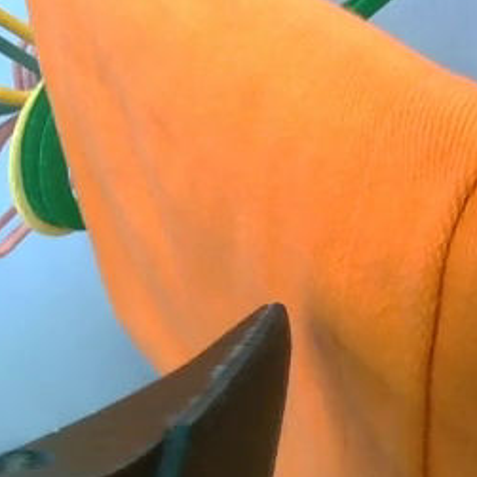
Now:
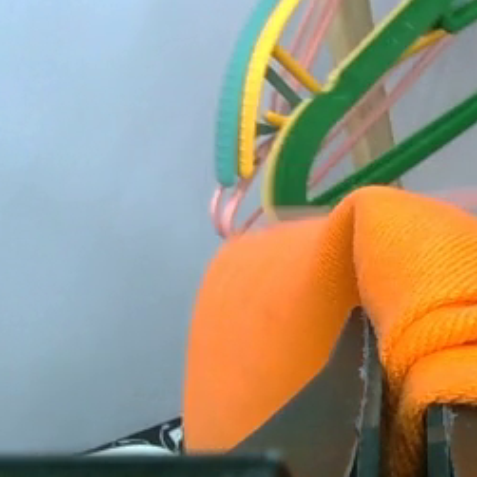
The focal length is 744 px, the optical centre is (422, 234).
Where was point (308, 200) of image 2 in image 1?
[56, 188]
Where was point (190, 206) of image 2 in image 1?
hidden
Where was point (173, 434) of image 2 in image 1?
hidden
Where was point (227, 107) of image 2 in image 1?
out of view
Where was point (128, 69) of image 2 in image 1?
out of view
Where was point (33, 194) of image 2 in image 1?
out of view
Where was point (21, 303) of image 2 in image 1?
out of view
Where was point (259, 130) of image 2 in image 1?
out of view
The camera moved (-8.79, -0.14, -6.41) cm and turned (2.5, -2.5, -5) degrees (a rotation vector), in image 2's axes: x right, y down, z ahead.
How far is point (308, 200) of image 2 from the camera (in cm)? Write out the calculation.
In image 1: (56, 188)
Lens distortion: small
With the camera's turn undone = (56, 188) rotated by (-2.5, 2.5, 5) degrees = (100, 191)
Shift in x = 100 - 308 = -208 px
Pixels from centre = 100 - 422 = -322 px
Depth = (focal length * move right - pixels from centre * move ahead) / shift = (744 * (-8.79) - (-322) * (-6.41)) / (-208) = (-6539.76 - 2064.02) / (-208) = -8603.78 / (-208) = 41.4 cm
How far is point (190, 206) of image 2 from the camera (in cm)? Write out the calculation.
In image 1: hidden, so can't triangulate
Depth: about 68.0 cm
